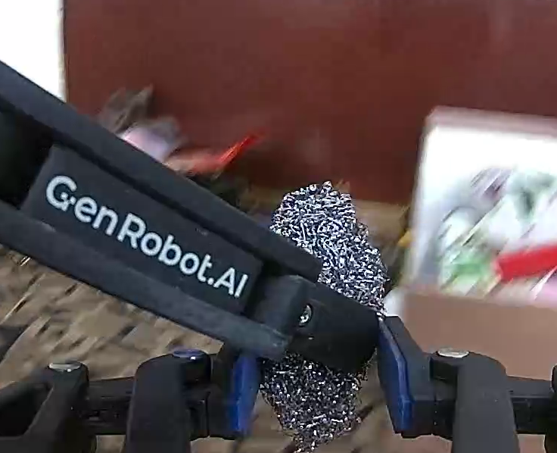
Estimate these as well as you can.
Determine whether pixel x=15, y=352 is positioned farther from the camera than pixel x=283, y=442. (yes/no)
yes
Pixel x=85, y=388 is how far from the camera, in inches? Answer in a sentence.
The range from the camera to pixel x=85, y=388 is 3.4 inches.
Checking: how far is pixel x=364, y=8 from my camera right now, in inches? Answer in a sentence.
Measured from the camera, pixel x=364, y=8 is 18.1 inches away.
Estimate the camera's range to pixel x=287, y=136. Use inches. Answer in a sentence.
Seen from the camera, pixel x=287, y=136 lies at a depth of 20.8 inches.
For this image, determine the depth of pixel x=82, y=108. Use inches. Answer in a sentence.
The photo places pixel x=82, y=108 at a depth of 23.1 inches.
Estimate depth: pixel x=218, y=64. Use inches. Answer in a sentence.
Along the camera's viewing axis, pixel x=218, y=64 is 20.6 inches out.
